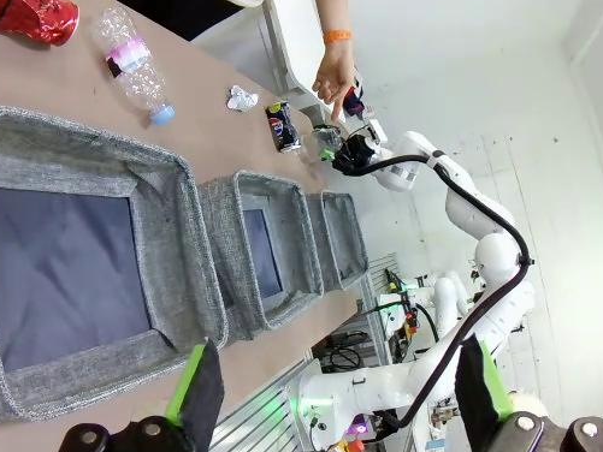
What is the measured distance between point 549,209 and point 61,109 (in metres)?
3.680

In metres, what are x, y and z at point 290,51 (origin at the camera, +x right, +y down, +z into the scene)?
(-0.037, -0.566, 1.336)

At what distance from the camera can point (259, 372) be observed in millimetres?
660

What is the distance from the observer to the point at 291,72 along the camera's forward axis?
4.321 feet

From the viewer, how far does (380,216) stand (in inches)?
148.82

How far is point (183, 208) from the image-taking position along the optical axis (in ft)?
1.617

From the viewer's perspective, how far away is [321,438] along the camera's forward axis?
102.1 cm

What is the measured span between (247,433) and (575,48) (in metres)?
3.608

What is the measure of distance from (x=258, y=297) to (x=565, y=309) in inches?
141.12

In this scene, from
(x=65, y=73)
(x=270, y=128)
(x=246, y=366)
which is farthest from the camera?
(x=270, y=128)

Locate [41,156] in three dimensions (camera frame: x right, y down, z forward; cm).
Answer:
(-24.8, -6.7, 36.2)

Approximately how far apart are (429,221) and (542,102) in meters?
1.457

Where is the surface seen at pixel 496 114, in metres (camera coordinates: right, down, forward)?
(1.656, -0.960, 3.394)

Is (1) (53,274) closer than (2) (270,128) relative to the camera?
Yes

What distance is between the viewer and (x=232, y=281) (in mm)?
555

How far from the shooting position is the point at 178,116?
634 millimetres

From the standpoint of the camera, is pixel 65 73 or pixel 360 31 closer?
pixel 65 73

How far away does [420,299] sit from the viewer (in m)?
2.085

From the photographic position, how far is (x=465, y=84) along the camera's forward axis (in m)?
3.478

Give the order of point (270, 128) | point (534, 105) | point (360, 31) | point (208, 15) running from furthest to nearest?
point (534, 105), point (360, 31), point (270, 128), point (208, 15)

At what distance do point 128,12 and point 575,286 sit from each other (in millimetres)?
3775

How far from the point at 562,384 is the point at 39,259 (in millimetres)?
4085

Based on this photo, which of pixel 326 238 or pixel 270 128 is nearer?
pixel 326 238
